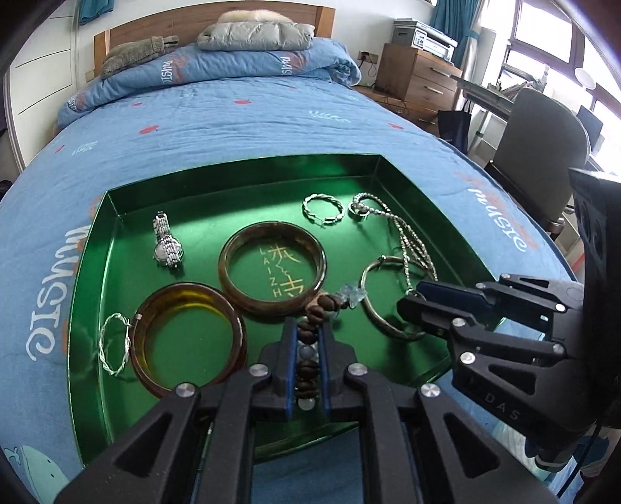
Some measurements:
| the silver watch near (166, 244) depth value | 15 cm. |
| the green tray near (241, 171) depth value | 21 cm. |
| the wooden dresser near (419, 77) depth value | 109 cm. |
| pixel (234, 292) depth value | 14 cm. |
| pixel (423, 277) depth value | 18 cm. |
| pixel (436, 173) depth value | 34 cm. |
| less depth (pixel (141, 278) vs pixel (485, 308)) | Pixel (485, 308). |
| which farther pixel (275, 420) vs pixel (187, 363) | Pixel (187, 363). |
